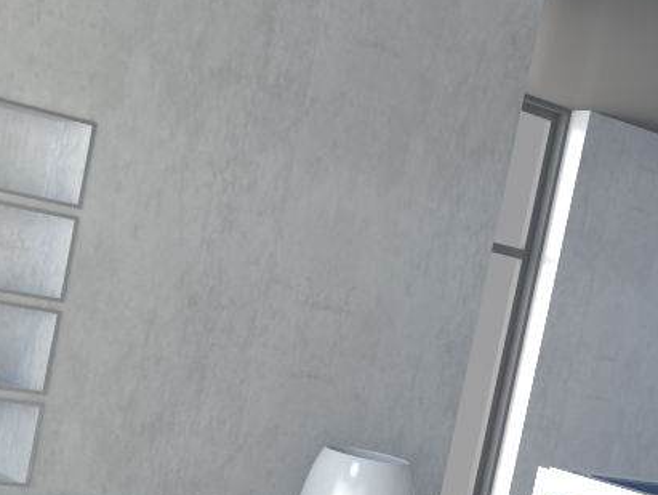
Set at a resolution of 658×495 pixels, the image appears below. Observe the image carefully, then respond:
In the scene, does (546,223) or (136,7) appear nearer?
(136,7)

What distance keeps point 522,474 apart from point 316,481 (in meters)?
3.50

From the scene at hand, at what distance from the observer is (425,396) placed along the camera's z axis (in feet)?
15.0

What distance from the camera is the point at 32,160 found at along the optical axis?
3893 millimetres

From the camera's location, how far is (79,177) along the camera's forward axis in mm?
3768

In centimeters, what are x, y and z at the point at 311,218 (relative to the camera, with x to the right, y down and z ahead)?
(-5, -8, 422)

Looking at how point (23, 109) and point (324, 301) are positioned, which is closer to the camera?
point (23, 109)

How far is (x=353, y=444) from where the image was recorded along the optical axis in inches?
173

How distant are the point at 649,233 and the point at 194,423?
13.7 ft

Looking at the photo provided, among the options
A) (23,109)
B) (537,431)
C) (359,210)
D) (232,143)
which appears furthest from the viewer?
(537,431)

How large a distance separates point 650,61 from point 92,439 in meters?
3.02

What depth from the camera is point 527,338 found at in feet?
23.9

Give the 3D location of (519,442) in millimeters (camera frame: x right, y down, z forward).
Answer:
(963, 989, 7185)

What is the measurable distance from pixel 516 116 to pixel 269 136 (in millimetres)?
968

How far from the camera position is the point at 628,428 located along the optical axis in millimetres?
7671

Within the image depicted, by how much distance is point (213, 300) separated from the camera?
4.03 m

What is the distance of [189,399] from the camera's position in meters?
4.02

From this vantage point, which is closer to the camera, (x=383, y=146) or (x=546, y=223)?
(x=383, y=146)

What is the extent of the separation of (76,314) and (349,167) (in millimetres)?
989

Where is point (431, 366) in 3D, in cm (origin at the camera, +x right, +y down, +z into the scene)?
(33, 38, 456)

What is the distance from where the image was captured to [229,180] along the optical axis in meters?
4.03

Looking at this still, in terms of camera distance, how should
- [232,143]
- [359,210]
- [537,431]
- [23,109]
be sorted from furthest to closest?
[537,431] → [359,210] → [232,143] → [23,109]

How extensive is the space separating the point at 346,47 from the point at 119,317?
1062mm
